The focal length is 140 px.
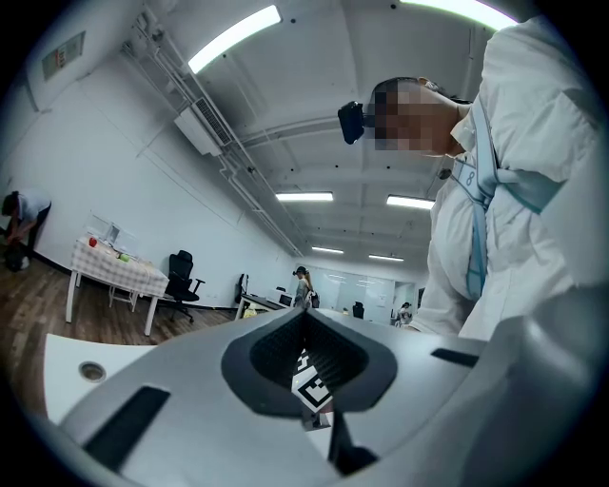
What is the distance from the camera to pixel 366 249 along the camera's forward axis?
5560 mm

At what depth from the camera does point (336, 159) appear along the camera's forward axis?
8.487 feet

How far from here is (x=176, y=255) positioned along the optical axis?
6.676ft

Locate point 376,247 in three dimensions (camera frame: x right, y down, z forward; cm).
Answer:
(291.5, 29.5, 547.5)

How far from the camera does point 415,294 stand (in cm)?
445.9

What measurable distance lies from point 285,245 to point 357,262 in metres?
2.94

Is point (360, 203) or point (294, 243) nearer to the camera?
point (360, 203)

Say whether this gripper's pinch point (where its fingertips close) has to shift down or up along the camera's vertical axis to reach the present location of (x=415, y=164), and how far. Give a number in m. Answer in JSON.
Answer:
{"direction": "up", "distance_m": 1.474}

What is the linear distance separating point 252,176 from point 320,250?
403.1 centimetres

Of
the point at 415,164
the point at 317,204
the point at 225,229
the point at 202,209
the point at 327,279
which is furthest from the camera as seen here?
the point at 327,279

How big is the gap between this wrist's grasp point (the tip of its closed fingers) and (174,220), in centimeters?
308.1

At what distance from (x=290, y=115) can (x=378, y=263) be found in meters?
5.43

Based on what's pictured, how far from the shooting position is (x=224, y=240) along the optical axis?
10.357 feet

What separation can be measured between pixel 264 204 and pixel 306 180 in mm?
1436

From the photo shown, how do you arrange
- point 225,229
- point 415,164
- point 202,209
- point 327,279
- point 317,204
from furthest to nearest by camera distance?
point 327,279 > point 317,204 > point 225,229 > point 202,209 > point 415,164

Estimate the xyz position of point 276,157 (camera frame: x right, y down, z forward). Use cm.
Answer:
(-61.2, -181.9, 285.4)

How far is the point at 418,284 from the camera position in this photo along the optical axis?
4498 millimetres

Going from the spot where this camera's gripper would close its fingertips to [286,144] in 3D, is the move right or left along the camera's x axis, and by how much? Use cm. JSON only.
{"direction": "left", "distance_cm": 34.9}

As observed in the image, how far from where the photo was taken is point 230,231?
331.6 centimetres

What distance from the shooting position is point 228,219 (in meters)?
3.21

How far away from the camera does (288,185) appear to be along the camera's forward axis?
3.68m

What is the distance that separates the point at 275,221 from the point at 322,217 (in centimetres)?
156.4

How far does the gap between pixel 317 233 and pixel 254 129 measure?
441.7cm

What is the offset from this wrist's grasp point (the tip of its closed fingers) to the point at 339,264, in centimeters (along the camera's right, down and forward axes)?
(138.3, 92.6, 551.1)

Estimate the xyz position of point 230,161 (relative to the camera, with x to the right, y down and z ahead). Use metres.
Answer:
(-1.433, -1.546, 2.411)

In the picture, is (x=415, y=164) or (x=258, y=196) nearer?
(x=415, y=164)

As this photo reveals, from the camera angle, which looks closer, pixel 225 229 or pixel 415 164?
pixel 415 164
